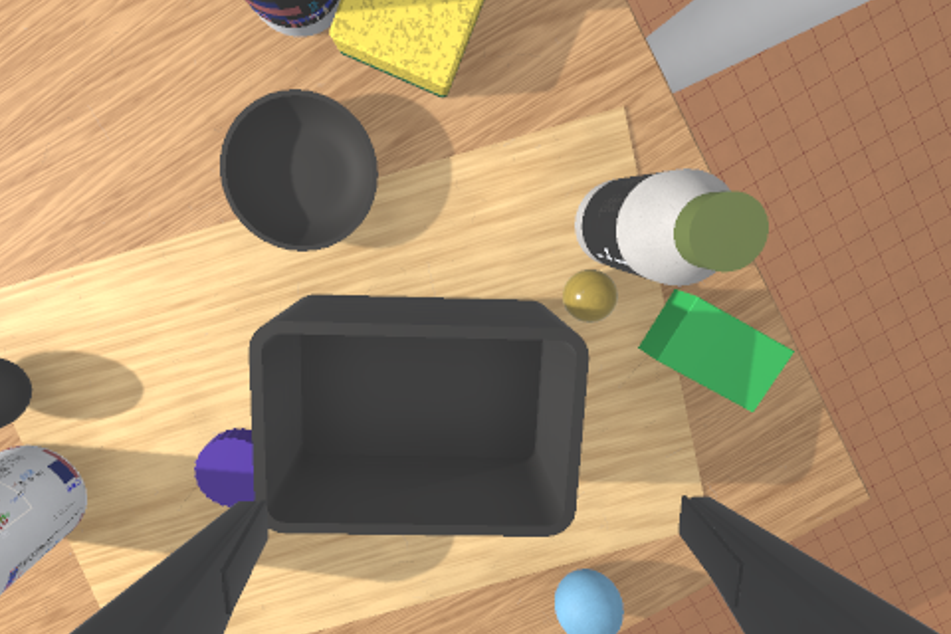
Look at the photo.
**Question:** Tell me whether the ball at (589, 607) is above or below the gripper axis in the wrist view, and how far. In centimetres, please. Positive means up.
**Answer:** -16.4

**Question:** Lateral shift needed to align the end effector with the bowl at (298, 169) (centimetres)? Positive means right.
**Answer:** -8.7

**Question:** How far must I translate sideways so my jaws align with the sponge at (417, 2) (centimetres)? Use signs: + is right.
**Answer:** -1.8

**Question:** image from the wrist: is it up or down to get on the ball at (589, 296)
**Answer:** up

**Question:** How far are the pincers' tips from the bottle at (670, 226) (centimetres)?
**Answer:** 14.4

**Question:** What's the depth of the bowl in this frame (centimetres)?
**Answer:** 30.2

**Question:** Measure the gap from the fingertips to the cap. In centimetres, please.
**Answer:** 24.0

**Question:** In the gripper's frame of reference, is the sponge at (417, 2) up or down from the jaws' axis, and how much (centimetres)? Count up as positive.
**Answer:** 17.3

